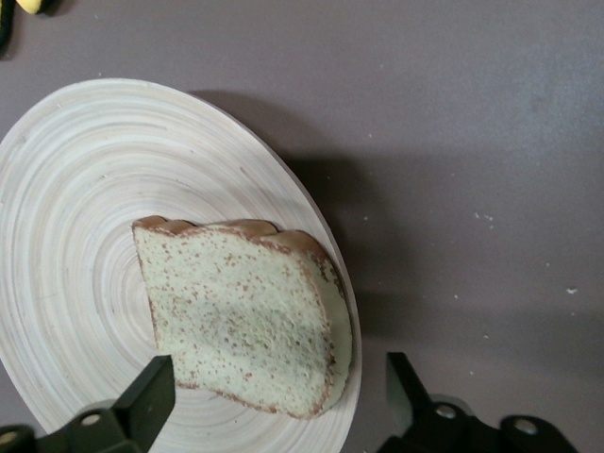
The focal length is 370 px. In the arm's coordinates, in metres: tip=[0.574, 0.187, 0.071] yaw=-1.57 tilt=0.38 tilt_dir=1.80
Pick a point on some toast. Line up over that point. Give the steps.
Toast: pixel (242, 317)
Where the gripper would land: (302, 332)
Offset right in the image ≈ -0.039 m
Offset up in the image ≈ 0.000 m
Image right, in the arm's axes = (cos(yaw), sin(yaw)) = (cos(-1.57), sin(-1.57)) = (0.001, -1.000)
Image up, in the arm's axes = (-sin(yaw), cos(yaw)) = (1.000, 0.001)
Move = offset right × image right + offset up × image up = -0.039 × (0.001, -1.000) + 0.000 × (1.000, 0.001) = (0.000, 0.039) m
New position = tip + move = (0.574, 0.187) + (0.000, 0.039) = (0.574, 0.226) m
Distance to move = √(0.000² + 0.039²) = 0.039 m
Lined up to begin with (within 0.02 m)? 0.039 ≥ 0.02, so no
